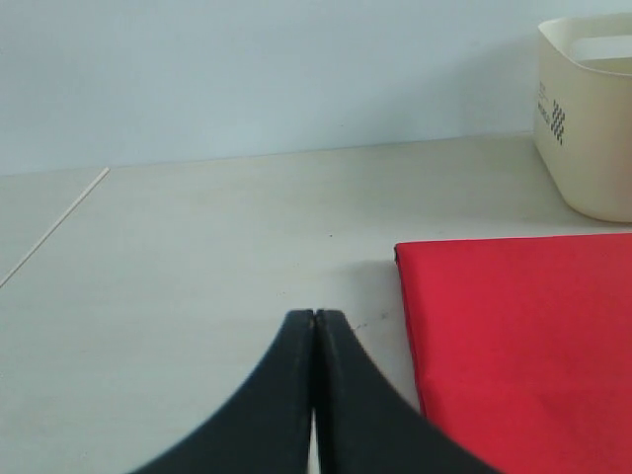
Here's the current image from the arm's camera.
[request] Taking depth into account, what's the distance between the cloth at 513,337 and pixel 379,82? Roughly is fine.
[reply] 40 centimeters
[request] Distance from pixel 512,107 to pixel 208,92? Roughly is fine.
[reply] 41 centimeters
[request] Tell me the distance from the viewpoint to the cloth at 513,337. Roughly is fine.
[reply] 35 centimeters
[request] Pixel 208,92 or pixel 144,445: which one is nearer the camera?
[reply] pixel 144,445
[request] Estimate the true distance between pixel 70,442 and pixel 39,153. Roughly is fine.
[reply] 53 centimeters
[request] Camera-to-pixel 70,442 range? Roughly is fine.
[reply] 34 centimeters
[request] Please determine how far apart pixel 144,445 and pixel 509,72 are. Roughly is fine.
[reply] 58 centimeters
